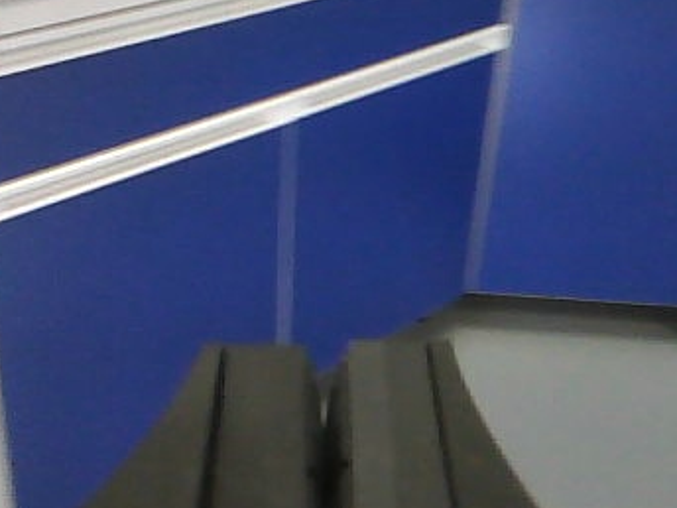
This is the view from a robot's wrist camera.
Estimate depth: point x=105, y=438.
116.2 cm

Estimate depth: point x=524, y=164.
146.1 cm

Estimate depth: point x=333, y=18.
110.8 cm

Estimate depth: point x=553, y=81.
138.3 cm

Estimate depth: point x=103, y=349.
109.7 cm

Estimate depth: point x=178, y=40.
97.6 cm

